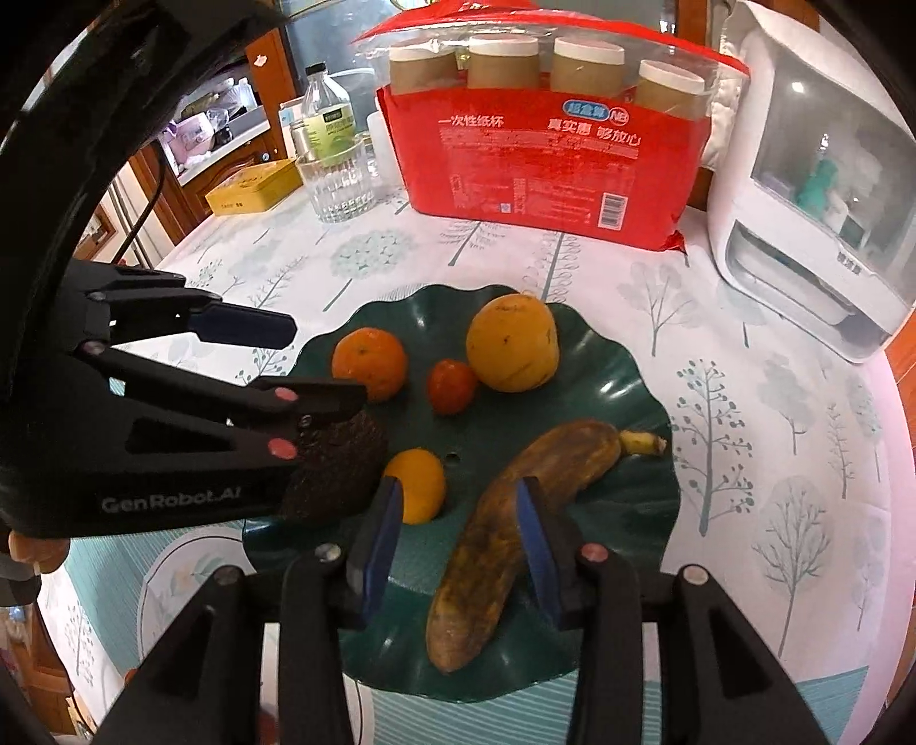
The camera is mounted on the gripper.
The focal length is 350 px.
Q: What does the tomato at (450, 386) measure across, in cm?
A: Around 2.7cm across.
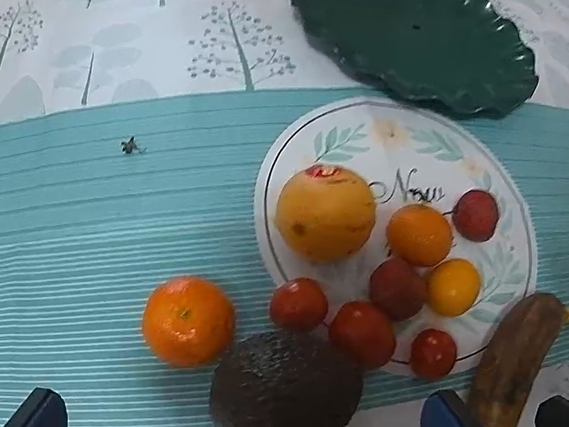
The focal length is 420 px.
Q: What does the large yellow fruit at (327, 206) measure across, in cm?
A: Around 5.1cm across.
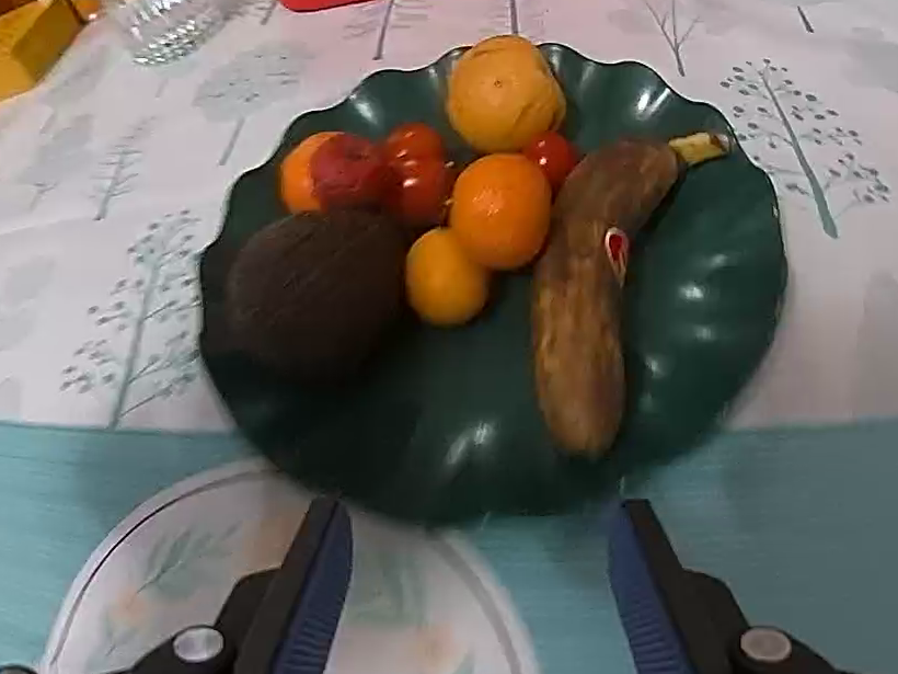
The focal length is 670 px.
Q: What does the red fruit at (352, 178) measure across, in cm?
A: Around 3.2cm across.
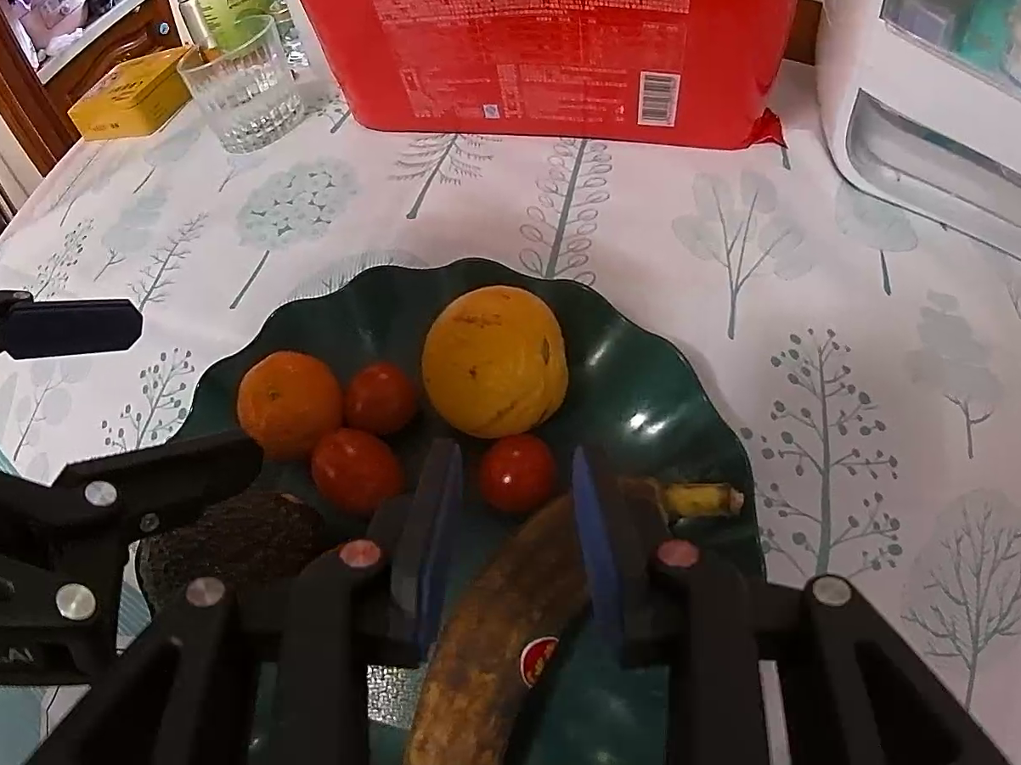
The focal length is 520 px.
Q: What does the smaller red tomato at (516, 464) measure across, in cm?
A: Around 2.6cm across.
